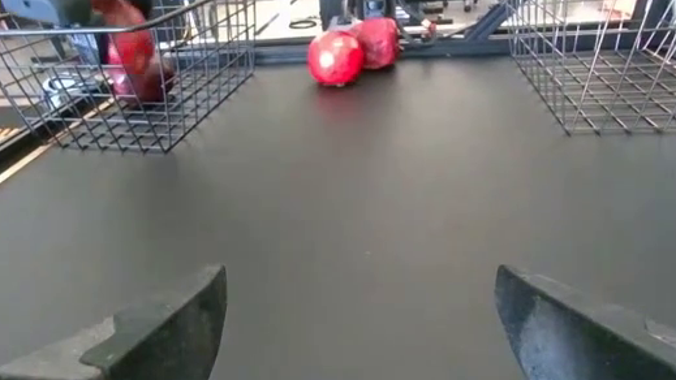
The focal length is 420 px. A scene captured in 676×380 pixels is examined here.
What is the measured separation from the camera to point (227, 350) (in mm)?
220

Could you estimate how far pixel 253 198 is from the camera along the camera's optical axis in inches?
13.33

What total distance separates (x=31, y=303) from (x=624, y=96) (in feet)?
1.806

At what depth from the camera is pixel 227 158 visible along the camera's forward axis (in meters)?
0.399

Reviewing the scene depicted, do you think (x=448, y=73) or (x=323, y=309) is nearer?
(x=323, y=309)

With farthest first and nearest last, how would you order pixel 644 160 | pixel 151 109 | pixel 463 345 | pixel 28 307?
pixel 151 109
pixel 644 160
pixel 28 307
pixel 463 345

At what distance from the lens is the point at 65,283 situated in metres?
0.272

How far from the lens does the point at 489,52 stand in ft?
1.930

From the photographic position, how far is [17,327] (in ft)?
0.796

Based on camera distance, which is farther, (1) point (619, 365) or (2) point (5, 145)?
(2) point (5, 145)

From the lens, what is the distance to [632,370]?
0.065 m

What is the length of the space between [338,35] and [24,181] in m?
0.367

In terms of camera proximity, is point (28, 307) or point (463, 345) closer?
point (463, 345)

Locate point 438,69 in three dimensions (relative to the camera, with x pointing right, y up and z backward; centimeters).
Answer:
(12.9, 15.5, -55.4)

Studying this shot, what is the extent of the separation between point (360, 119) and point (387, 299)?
0.247 meters

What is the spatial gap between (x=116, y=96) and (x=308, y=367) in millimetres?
379

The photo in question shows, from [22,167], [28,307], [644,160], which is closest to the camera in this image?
[28,307]

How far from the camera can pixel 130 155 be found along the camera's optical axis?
1.375 feet

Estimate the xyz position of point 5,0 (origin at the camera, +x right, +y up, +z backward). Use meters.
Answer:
(-0.276, 0.157, -0.345)

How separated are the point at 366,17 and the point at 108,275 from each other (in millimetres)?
476

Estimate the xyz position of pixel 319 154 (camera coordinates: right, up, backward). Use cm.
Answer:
(-1.7, 3.3, -39.1)

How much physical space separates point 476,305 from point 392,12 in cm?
48.2

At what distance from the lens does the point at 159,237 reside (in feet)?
0.999
